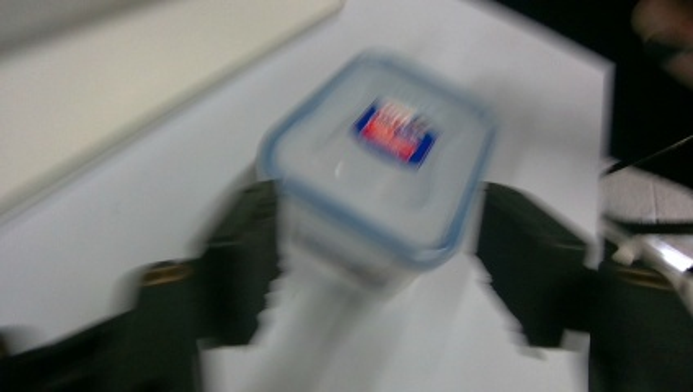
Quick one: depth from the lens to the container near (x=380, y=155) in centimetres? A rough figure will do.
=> In this image, the depth of the container near (x=380, y=155) is roughly 16 cm.
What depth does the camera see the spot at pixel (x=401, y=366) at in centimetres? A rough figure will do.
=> Relative to the camera, the spot at pixel (x=401, y=366) sits at a depth of 16 cm.
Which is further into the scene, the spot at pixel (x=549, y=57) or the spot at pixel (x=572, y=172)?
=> From the camera's viewpoint, the farther of the spot at pixel (x=549, y=57) and the spot at pixel (x=572, y=172) is the spot at pixel (x=549, y=57).
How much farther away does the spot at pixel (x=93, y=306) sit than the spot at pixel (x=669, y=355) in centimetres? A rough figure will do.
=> Depth-wise, the spot at pixel (x=93, y=306) exceeds the spot at pixel (x=669, y=355) by 9 cm.
